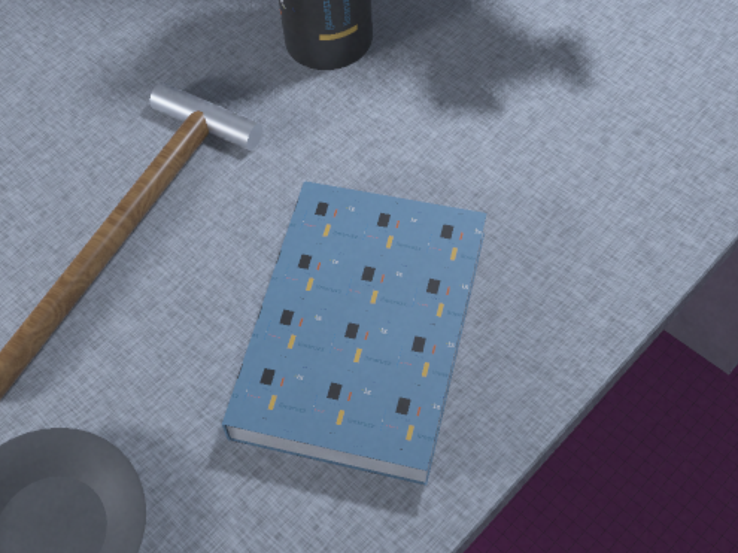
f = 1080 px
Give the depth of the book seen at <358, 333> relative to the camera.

34.2 inches

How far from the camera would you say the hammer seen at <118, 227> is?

37.0 inches

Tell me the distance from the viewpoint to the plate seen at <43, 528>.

32.4 inches

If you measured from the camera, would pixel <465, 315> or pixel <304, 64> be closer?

pixel <465, 315>

